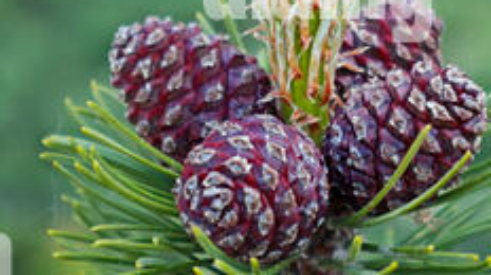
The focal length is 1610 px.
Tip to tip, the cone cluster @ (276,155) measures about 61 millimetres.
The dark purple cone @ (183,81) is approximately 24 millimetres in width.
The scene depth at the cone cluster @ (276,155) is 273 millimetres.
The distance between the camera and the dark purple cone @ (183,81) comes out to 295 millimetres.
